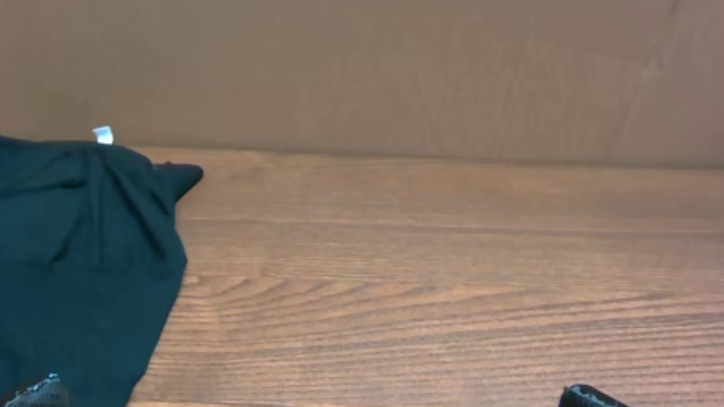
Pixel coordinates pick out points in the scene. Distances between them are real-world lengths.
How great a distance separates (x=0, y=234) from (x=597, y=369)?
1.377 ft

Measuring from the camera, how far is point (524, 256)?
1.493ft

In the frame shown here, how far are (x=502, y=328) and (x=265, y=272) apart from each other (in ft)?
0.591

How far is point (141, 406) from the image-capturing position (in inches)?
10.87

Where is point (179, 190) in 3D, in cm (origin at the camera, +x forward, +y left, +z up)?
(48.8, 17.9, 1.3)

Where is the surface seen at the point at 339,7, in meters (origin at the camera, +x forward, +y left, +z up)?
(0.527, 0.024, 0.199)

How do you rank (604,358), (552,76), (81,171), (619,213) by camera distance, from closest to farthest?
(604,358) → (81,171) → (619,213) → (552,76)

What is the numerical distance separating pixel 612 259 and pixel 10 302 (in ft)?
1.536

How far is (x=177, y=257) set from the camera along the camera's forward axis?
1.269 ft

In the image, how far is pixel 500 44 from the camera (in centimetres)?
56.0

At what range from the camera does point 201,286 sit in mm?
376

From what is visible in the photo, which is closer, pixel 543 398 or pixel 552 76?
pixel 543 398

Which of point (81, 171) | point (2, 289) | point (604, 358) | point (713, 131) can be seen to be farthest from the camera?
point (713, 131)

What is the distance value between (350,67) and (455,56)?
11.1 centimetres

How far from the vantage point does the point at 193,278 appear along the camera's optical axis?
38.3 centimetres

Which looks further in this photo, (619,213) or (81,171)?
(619,213)

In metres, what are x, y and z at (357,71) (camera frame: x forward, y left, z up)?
(0.566, 0.006, 0.143)

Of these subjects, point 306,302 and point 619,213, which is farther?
point 619,213

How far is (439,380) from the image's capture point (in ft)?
1.044

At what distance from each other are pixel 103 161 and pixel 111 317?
0.714 ft

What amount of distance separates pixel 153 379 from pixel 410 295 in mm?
191

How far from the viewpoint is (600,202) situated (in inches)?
22.09

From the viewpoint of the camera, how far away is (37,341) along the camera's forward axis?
28.9 cm
